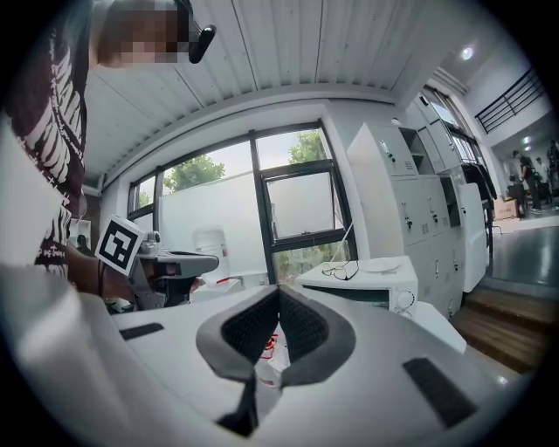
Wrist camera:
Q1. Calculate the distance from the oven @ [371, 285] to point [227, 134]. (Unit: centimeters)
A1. 201 cm.

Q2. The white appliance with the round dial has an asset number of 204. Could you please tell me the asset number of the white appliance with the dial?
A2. The asset number of the white appliance is 204.

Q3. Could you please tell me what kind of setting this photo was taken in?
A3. An indoor room with large windows

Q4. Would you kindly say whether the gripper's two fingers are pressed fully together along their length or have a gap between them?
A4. The gripper's fingers have a gap between them.

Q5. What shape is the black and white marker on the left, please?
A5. Square

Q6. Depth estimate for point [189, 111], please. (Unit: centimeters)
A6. 121 cm.

